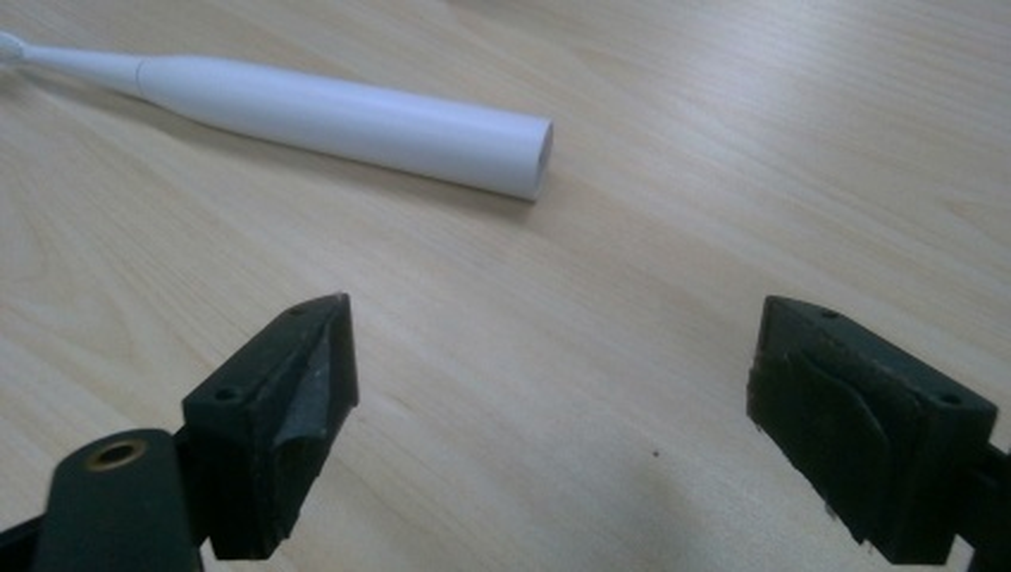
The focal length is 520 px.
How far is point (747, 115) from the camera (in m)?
0.196
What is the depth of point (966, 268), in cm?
16.1
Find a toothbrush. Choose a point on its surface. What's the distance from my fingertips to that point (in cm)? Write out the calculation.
Where the fingertips would meet: pixel (545, 315), depth ≈ 11.2 cm
Toothbrush: pixel (466, 144), depth ≈ 16.7 cm
Ahead = object depth - fingertip depth = 16.7 - 11.2 = 5.5 cm
Right of the fingertips ≈ -2.1 cm
Down from the fingertips ≈ -5.2 cm
Straight-line distance = √(ahead² + right² + down²) = √(5.5² + (-2.1)² + (-5.2)²) = 7.9 cm
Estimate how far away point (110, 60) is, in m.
0.191
